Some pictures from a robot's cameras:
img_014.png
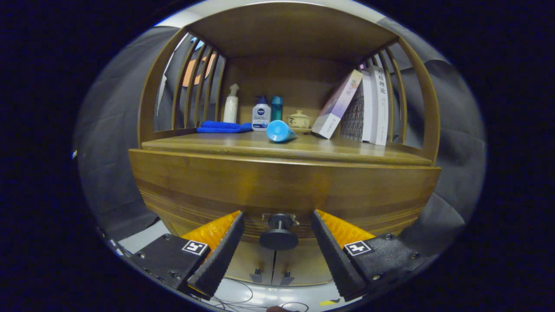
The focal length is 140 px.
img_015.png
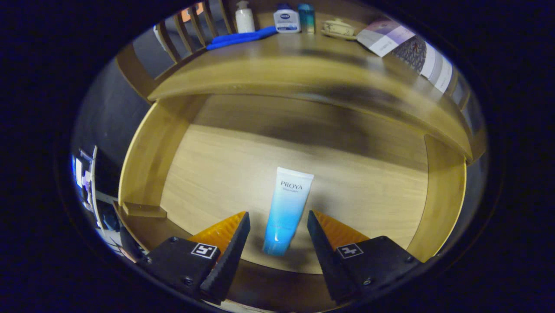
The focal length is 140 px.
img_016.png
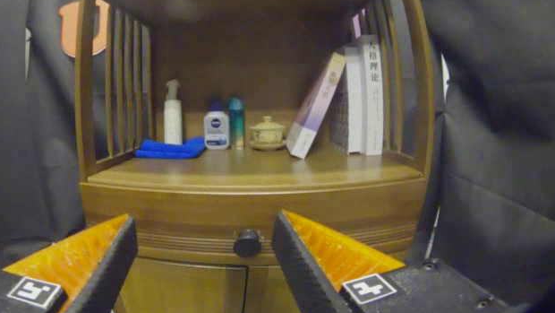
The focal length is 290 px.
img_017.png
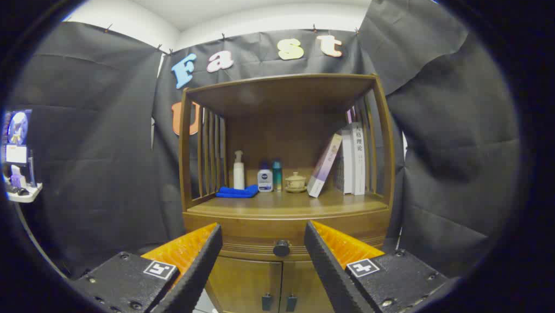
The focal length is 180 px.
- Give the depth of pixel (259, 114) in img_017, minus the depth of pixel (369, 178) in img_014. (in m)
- 0.590m
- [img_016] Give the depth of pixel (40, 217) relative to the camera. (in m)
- 0.922m
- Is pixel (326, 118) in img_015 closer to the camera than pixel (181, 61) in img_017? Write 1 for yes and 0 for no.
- 1
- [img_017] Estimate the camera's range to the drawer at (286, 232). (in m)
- 0.368m
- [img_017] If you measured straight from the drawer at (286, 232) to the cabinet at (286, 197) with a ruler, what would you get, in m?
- 0.211m
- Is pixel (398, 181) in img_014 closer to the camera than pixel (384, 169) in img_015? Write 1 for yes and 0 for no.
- 1
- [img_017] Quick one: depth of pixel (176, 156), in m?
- 1.025m
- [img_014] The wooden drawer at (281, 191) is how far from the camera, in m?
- 0.129m
